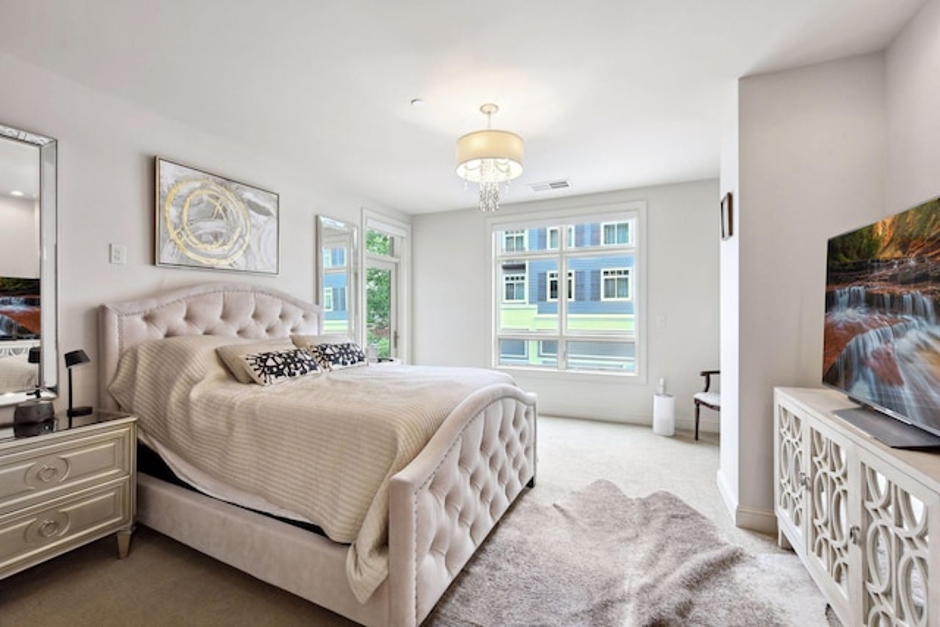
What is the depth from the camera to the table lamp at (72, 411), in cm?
204.1
